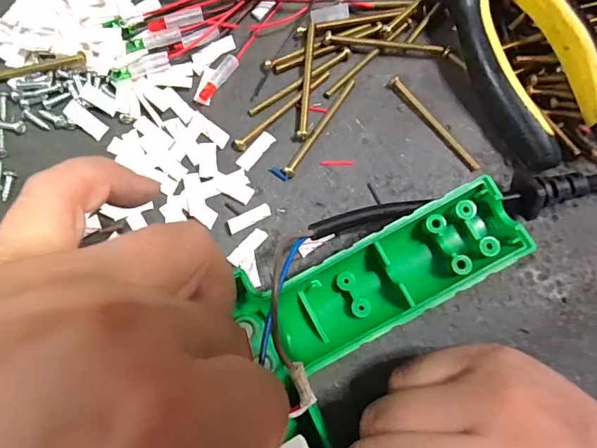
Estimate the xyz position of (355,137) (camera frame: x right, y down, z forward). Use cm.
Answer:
(2.6, -4.1, 21.7)

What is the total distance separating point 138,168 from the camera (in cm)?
20.2

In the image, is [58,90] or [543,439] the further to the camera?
[58,90]

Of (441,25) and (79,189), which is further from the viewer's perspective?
(441,25)

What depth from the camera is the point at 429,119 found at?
0.216 m

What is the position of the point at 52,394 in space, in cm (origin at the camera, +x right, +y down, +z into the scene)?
(-4.1, 2.8, 7.5)

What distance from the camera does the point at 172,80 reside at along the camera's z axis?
21.2 cm

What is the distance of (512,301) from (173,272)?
15.0 cm

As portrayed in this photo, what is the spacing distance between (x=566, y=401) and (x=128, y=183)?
0.474ft

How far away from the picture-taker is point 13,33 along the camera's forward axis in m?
0.205

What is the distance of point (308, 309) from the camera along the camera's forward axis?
0.603ft

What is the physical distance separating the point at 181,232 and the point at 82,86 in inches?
5.01

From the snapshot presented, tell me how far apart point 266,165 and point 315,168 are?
0.074ft

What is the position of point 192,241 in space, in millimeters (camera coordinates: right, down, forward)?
(-30, 5, 126)

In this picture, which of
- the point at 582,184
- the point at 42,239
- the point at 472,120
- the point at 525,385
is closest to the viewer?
the point at 42,239

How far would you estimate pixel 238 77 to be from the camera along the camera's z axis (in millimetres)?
220

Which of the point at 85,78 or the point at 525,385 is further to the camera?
the point at 85,78

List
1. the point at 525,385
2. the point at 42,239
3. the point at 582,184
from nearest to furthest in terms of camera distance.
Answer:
1. the point at 42,239
2. the point at 525,385
3. the point at 582,184

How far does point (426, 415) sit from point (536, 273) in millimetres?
92

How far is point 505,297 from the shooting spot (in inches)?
8.04

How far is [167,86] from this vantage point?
8.31 inches

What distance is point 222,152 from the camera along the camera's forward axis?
0.687 feet

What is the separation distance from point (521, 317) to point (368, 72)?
5.06 inches
